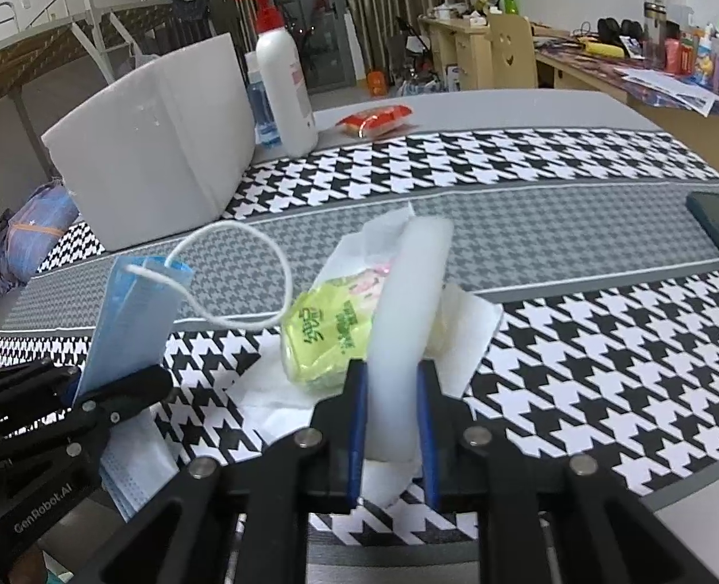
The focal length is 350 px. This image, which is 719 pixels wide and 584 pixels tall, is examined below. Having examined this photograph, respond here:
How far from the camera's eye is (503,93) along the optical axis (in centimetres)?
42.1

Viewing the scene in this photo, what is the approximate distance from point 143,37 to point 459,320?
4341mm

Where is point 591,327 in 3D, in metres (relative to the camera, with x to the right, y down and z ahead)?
(0.118, 0.020, 0.152)

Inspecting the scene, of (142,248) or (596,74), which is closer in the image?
(142,248)

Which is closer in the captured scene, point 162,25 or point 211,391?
point 211,391

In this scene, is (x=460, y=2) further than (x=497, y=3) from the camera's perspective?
Yes

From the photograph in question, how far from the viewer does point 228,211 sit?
31.4 centimetres

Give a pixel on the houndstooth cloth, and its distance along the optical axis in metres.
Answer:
(591, 348), 0.144 metres

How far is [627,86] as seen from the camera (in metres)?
0.429

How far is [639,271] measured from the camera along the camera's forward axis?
0.166 meters

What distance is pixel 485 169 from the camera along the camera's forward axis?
27.4 cm

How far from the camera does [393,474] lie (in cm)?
12.8

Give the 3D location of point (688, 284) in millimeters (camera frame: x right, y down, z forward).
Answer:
(205, -2, 148)

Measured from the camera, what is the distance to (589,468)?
0.058 meters

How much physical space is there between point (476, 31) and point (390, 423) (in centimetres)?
181.3

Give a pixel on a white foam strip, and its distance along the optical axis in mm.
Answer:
(410,302), 127 mm

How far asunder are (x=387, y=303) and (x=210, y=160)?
0.248 meters

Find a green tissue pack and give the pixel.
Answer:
[326, 333]

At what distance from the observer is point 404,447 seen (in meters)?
0.113

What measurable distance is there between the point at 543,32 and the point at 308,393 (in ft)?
6.508
